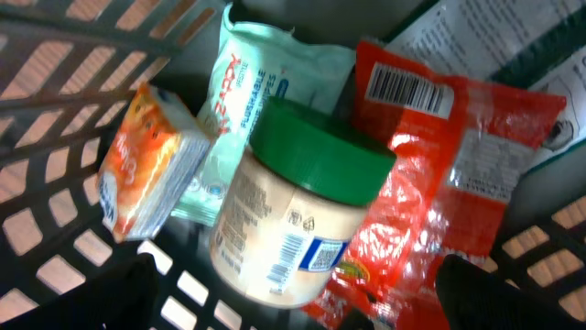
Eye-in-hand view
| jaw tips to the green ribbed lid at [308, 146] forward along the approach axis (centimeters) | 3.2 |
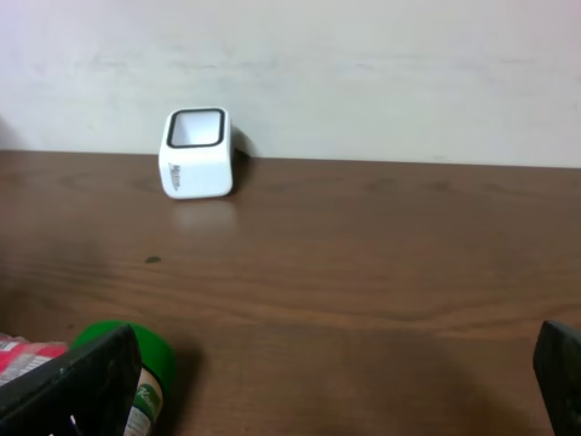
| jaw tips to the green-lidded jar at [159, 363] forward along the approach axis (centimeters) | 11.1 |
